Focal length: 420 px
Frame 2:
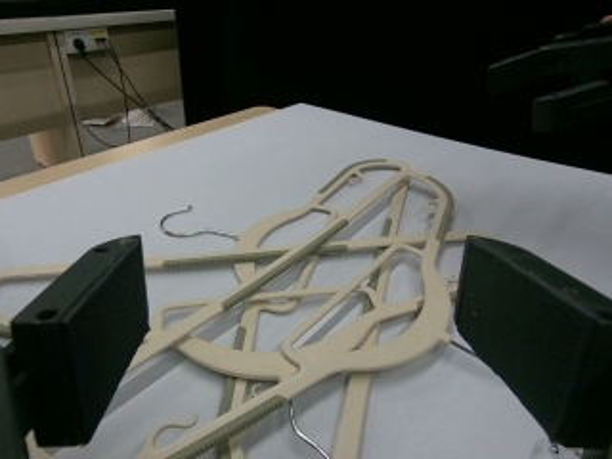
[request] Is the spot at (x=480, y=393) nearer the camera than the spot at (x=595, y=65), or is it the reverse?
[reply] the spot at (x=480, y=393)
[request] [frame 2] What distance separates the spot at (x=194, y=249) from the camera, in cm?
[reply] approximately 34.9 centimetres
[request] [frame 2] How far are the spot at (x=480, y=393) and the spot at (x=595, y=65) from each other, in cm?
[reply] approximately 25.3 centimetres
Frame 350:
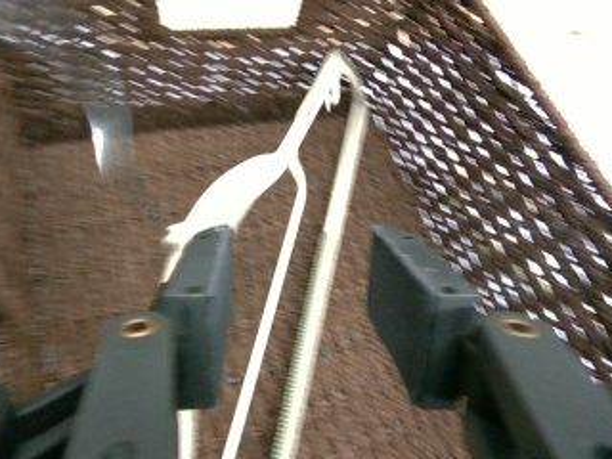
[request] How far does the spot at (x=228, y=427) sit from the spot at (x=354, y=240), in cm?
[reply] approximately 13.9 centimetres
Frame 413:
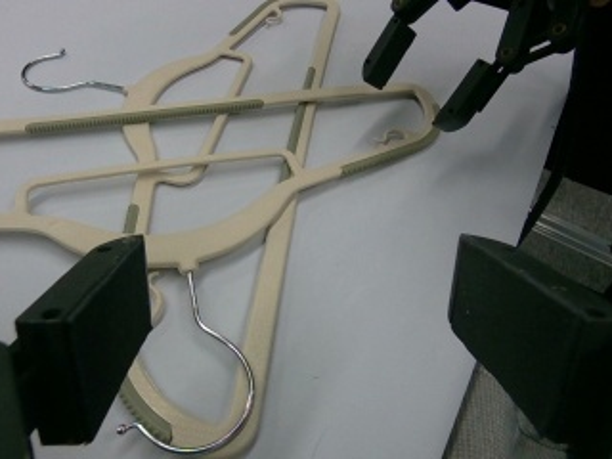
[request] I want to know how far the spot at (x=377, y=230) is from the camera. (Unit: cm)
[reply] approximately 24.2 centimetres
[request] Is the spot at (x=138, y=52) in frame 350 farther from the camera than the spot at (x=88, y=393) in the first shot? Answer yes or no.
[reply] yes
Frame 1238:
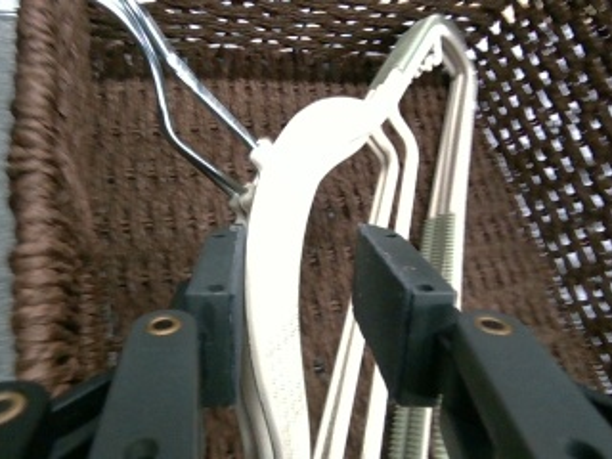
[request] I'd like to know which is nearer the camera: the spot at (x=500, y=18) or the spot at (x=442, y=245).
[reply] the spot at (x=442, y=245)
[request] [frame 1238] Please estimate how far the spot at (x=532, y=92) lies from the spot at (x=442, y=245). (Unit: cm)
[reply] approximately 11.2 centimetres
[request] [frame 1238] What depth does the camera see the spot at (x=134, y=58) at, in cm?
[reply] approximately 22.3 centimetres
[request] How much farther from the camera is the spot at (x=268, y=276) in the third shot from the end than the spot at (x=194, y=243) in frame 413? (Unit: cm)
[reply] 4.8 centimetres
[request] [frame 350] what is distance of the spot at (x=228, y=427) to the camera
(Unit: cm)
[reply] approximately 21.3 centimetres
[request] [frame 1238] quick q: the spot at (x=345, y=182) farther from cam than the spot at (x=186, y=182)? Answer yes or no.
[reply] yes
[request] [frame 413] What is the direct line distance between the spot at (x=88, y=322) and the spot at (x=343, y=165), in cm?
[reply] approximately 20.9 centimetres
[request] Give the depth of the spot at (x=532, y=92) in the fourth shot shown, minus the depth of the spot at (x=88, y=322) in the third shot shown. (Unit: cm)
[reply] 19.2 centimetres
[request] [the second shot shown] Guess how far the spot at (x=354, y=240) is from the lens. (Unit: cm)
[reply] approximately 28.3 centimetres
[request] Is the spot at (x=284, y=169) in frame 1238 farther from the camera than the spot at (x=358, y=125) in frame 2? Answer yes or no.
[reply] no
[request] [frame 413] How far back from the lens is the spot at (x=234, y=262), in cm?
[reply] approximately 20.9 centimetres
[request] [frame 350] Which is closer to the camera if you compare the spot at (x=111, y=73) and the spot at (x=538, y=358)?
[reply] the spot at (x=538, y=358)
